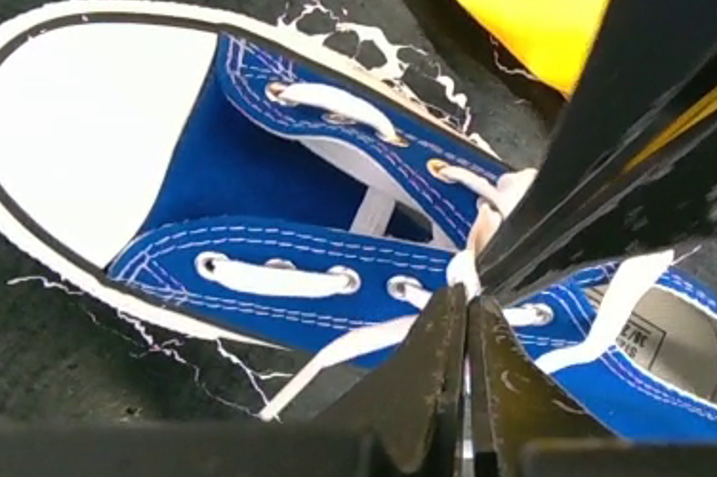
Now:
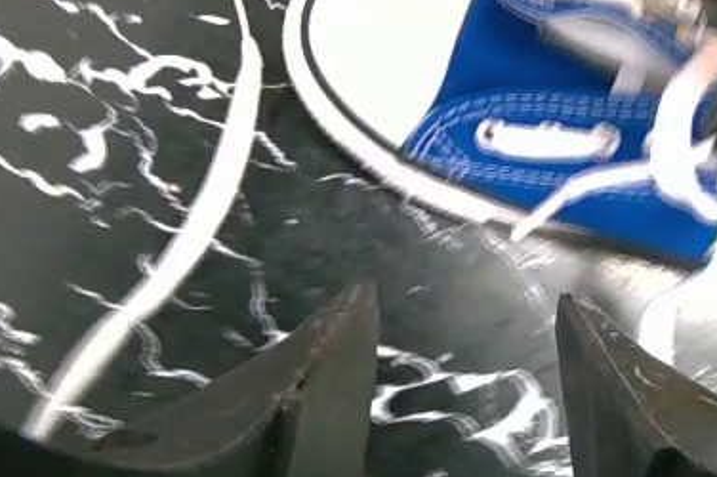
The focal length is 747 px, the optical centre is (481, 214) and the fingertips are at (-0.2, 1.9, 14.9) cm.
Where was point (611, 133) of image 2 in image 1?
[351, 275]
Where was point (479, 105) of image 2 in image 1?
[198, 235]
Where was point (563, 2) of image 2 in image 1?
[306, 114]
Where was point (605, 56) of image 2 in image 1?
[350, 176]
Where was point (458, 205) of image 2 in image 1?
[180, 323]
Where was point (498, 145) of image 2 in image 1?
[221, 278]
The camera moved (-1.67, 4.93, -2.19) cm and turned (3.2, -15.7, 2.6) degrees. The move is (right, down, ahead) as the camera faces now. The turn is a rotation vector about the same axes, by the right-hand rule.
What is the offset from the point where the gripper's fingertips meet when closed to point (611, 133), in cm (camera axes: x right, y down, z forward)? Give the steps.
Match in image 1: (351, 275)
Lens distortion: small
Without the rotation = (351, 275) rotated by (-3.2, 15.7, -2.6) degrees = (561, 318)
Parallax in y = 318 - 133 = 185 px
Pixels from centre = 318 - 214 = 104 px
Depth = (focal length · move down - pixels from centre · move ahead) / parallax = (747 · 4.93 - 104 · (-2.19)) / 185 = (3682.71 - (-227.76)) / 185 = 3910.47 / 185 = 21.1 cm
Right of the camera = (x - centre x) · depth / focal length = (611 - 481) · 21.1 / 747 = 3.7 cm
Down from the camera = (y - centre y) · depth / focal length = (133 - 214) · 21.1 / 747 = -2.3 cm
Offset = (right, down, depth) - fingertips = (3.7, -2.3, 21.1) - (-0.2, 1.9, 14.9) = (3.9, -4.2, 6.2) cm
Between the fingers? no
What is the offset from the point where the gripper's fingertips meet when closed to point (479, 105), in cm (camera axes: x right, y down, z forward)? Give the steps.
Match in image 1: (198, 235)
Lens distortion: small
Without the rotation = (198, 235) rotated by (-3.2, 15.7, -2.6) degrees = (416, 282)
Parallax in y = 282 - 105 = 177 px
Pixels from centre = 282 - 214 = 68 px
Depth = (focal length · move down - pixels from centre · move ahead) / parallax = (747 · 4.93 - 68 · (-2.19)) / 177 = (3682.71 - (-148.92)) / 177 = 3831.63 / 177 = 21.6 cm
Right of the camera = (x - centre x) · depth / focal length = (479 - 481) · 21.6 / 747 = -0.1 cm
Down from the camera = (y - centre y) · depth / focal length = (105 - 214) · 21.6 / 747 = -3.2 cm
Offset = (right, down, depth) - fingertips = (-0.1, -3.2, 21.6) - (-0.2, 1.9, 14.9) = (0.1, -5.1, 6.7) cm
Between the fingers? no
